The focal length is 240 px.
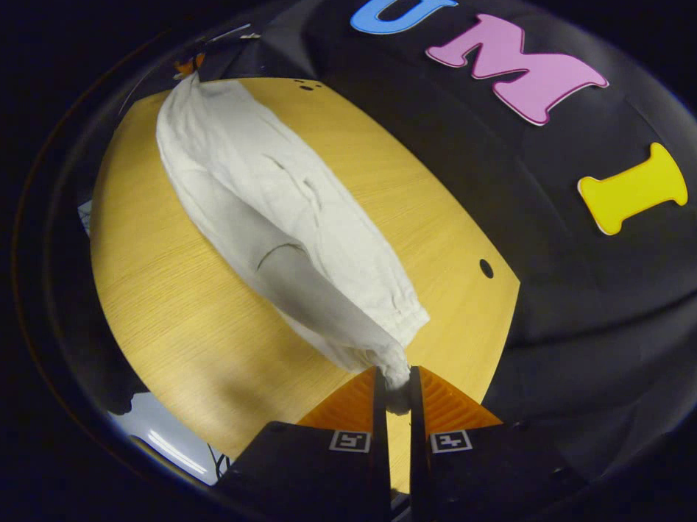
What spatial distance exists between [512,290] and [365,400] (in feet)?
1.90

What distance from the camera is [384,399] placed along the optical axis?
8.8cm

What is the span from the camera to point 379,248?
1.115 ft

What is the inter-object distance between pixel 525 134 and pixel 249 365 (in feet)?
2.18

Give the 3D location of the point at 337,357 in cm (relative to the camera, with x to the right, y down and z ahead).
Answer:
(-1.5, 11.2, 22.6)

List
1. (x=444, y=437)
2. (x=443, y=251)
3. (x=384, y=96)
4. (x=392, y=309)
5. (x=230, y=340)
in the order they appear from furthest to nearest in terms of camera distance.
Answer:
(x=384, y=96) → (x=443, y=251) → (x=392, y=309) → (x=230, y=340) → (x=444, y=437)

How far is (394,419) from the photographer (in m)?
0.21

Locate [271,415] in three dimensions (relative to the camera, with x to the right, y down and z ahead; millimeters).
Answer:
(-83, 160, 169)

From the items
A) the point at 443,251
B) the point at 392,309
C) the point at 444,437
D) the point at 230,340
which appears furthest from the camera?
the point at 443,251

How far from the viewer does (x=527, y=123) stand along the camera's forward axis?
319 millimetres

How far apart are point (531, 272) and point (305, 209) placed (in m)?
0.61

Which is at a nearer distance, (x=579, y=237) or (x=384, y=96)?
(x=579, y=237)

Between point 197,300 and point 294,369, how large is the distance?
0.12 metres

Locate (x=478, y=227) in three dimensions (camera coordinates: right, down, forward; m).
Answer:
(0.351, -0.108, 0.567)

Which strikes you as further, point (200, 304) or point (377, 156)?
point (377, 156)

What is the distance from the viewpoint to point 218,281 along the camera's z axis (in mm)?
217

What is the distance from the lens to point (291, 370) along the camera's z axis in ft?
0.67

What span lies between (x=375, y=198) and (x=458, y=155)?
31.0 cm

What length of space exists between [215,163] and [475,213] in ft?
2.02

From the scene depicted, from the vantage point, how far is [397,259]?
0.34 metres

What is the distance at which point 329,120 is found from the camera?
51.3 cm

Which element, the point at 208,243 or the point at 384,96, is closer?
the point at 208,243

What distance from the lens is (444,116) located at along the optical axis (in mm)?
462
